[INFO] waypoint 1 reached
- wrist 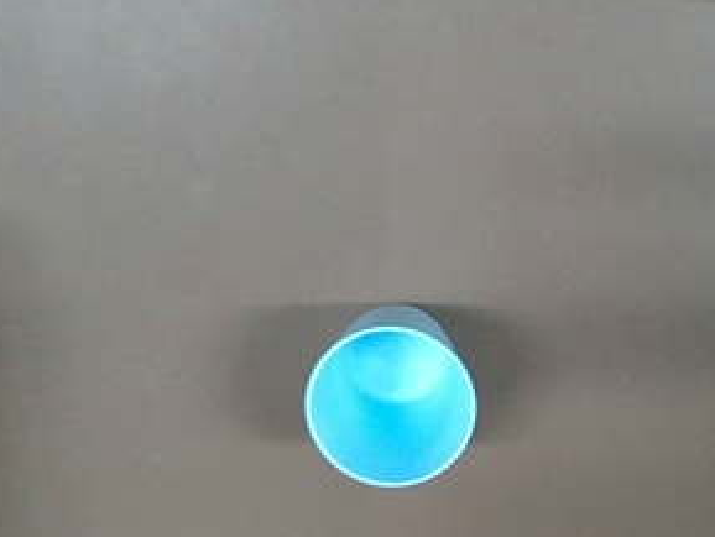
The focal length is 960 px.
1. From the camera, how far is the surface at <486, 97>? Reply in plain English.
Maybe 48.4 cm.
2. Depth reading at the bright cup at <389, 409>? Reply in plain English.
50.2 cm.
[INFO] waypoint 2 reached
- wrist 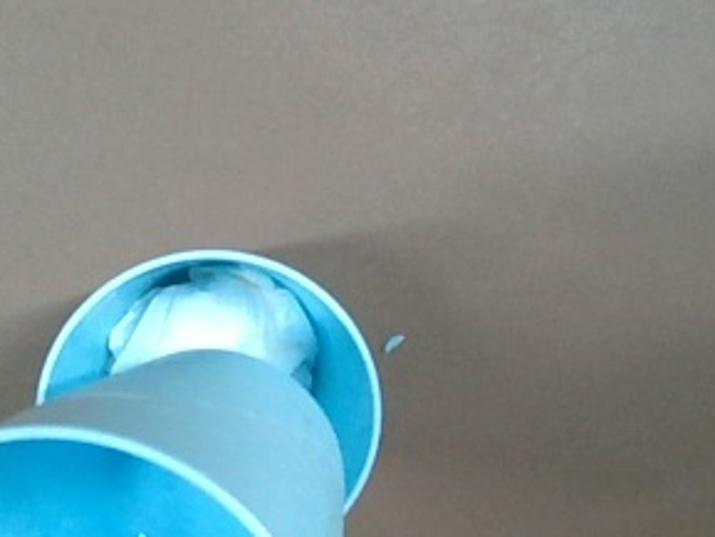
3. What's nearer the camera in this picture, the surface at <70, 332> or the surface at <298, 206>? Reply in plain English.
It looks like the surface at <70, 332> is nearer.
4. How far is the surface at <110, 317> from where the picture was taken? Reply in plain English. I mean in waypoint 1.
Approximately 52.1 cm.
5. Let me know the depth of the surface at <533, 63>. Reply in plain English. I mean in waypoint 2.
Roughly 29.8 cm from the viewpoint.
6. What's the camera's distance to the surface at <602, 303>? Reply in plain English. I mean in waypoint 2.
It's 30.9 cm away.
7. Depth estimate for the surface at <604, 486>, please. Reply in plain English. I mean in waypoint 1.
It's about 52.4 cm away.
